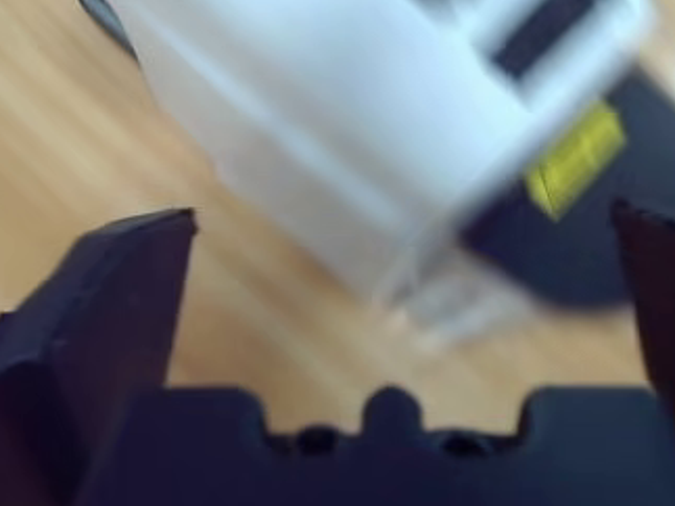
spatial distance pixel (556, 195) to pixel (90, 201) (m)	0.27
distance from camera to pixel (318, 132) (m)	0.22
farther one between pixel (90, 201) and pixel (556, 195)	pixel (90, 201)
